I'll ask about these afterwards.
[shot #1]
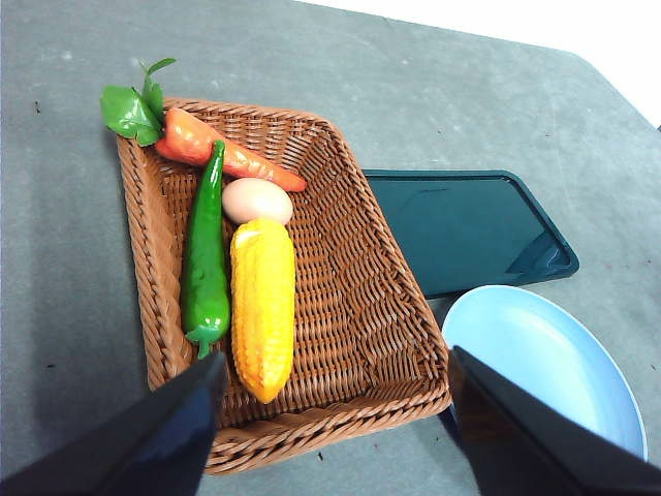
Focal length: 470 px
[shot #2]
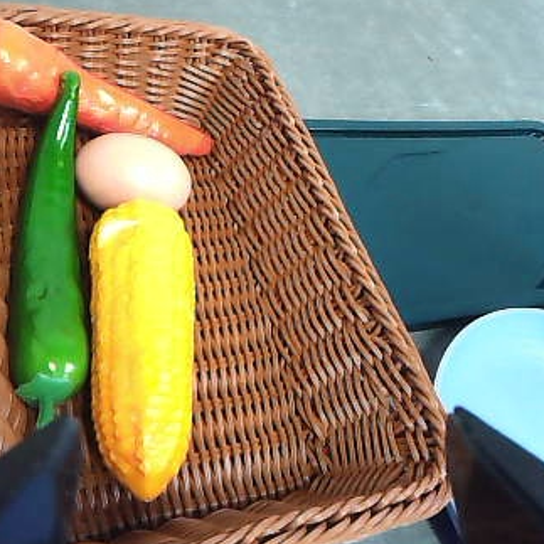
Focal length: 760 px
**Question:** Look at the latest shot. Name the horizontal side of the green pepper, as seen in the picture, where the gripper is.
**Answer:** right

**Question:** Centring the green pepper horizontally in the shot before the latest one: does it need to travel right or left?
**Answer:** right

